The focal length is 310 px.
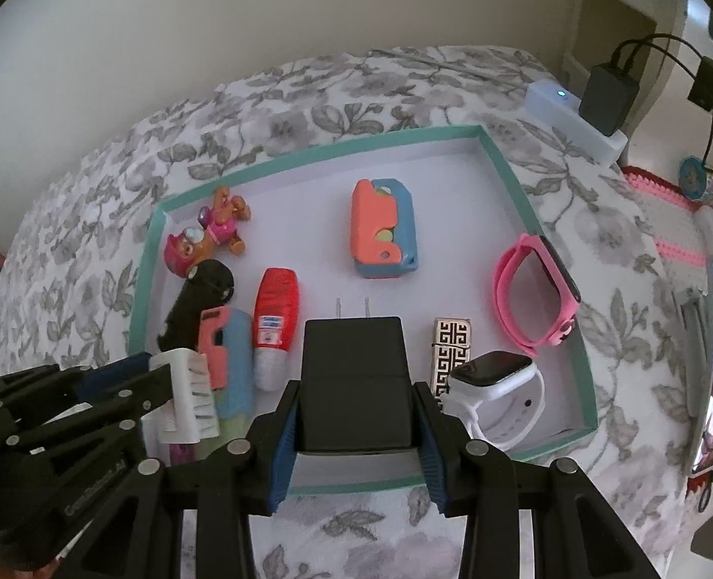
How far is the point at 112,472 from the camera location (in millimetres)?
63

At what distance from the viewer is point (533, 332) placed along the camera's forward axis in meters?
0.17

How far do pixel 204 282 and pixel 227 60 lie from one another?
438 millimetres

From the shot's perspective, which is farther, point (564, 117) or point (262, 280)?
point (564, 117)

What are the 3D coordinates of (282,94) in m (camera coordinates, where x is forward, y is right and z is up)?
(0.326, -0.092, 0.246)

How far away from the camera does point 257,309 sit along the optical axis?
0.603 feet

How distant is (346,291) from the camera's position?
0.657 feet

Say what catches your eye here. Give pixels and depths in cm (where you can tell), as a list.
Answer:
- teal-rimmed tray [509, 174]: 19.0 cm
- black plug adapter [353, 385]: 10.3 cm
- cream wall [197, 28]

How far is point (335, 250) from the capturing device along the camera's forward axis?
0.21 m

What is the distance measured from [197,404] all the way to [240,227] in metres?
0.15

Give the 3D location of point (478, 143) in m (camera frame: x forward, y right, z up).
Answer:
(0.220, 0.099, 0.121)

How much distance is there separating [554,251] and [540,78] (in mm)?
323

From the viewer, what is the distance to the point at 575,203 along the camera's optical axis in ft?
0.66

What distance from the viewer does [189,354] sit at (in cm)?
14.7

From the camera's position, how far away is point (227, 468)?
0.06 metres

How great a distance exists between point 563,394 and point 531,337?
4.2cm

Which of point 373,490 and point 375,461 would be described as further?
point 375,461

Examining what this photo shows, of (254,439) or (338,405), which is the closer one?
(254,439)
